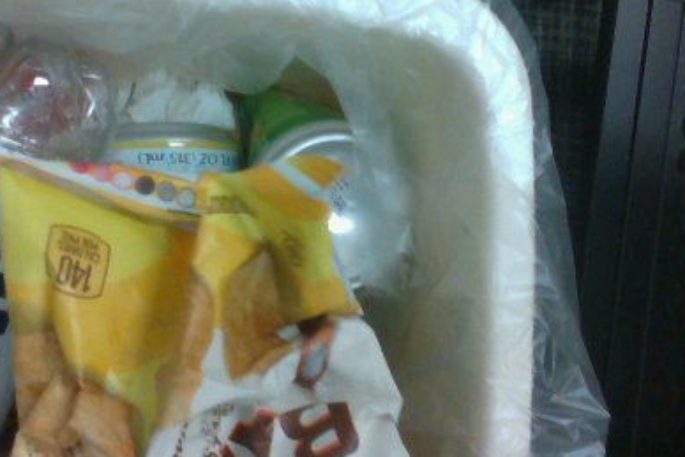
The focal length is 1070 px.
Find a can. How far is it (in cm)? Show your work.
Location: (188, 150)
Endpoints: (116, 136), (241, 161)
Apparent size = sqrt((241 - 116)**2 + (161 - 136)**2) = 127 px
Actual size ~ 4.8 cm
Depth = focal length * actual size / apparent size = 1070 * 4.8 / 127 = 40.4 cm
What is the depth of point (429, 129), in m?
0.336
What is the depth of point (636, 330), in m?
0.646
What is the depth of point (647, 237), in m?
0.652
